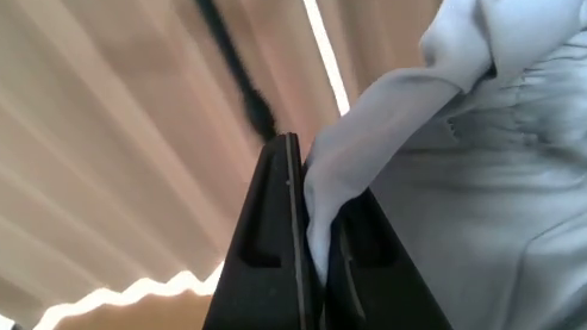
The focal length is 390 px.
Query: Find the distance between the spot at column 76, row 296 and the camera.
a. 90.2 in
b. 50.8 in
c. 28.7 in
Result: b.
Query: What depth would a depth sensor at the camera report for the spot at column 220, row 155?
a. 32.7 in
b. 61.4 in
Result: a.
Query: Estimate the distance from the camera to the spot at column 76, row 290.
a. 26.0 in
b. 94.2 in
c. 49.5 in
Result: c.
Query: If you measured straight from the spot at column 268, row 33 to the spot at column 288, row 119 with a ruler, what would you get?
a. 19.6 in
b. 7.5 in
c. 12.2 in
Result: b.
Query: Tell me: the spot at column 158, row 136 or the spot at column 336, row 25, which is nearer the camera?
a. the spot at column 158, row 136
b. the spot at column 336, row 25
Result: b.
